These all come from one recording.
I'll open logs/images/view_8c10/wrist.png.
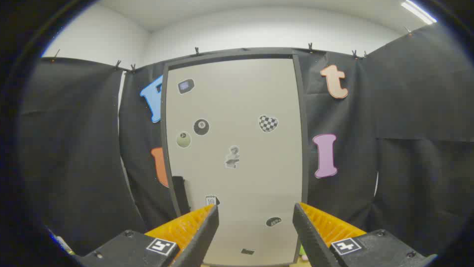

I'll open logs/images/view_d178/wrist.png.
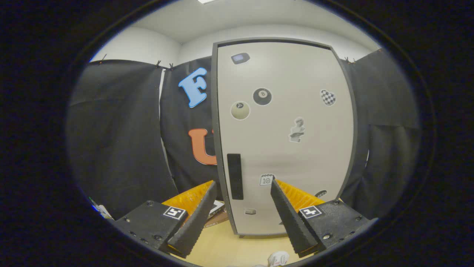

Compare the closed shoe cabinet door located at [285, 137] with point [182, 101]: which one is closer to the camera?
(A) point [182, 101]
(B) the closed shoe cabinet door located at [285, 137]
B
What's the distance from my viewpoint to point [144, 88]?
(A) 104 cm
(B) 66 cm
B
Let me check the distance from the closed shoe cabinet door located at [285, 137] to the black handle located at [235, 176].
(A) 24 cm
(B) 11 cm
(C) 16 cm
C
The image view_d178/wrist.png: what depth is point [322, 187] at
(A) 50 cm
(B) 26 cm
B
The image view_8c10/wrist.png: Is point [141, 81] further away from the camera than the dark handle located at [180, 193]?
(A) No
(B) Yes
B
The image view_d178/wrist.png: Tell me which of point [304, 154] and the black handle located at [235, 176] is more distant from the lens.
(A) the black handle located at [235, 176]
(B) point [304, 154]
A
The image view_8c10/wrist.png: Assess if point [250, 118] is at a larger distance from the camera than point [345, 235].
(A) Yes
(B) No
A
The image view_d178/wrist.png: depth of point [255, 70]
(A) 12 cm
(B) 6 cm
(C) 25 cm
C
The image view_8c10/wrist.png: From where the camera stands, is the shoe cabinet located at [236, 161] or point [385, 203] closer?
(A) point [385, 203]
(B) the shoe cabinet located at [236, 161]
B
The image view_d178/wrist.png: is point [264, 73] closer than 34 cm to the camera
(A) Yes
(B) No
A
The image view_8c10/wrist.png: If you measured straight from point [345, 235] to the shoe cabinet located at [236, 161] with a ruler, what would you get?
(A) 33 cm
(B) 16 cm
A
